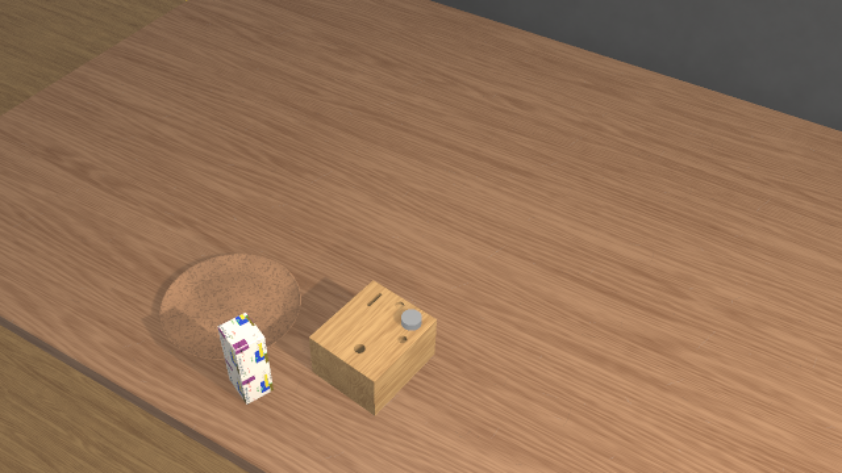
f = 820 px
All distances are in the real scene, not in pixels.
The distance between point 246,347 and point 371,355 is 137mm.
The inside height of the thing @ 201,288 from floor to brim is 10mm.
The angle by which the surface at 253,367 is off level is 90°.
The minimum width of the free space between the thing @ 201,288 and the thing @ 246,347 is 8mm.
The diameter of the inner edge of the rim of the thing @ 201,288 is 171mm.
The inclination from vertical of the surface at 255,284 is 90°.
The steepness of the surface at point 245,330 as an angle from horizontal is 0°.
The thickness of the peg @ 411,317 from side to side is 24mm.
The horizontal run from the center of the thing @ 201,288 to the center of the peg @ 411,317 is 235mm.
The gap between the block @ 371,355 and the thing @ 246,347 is 50mm.
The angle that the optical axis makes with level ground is 45°.
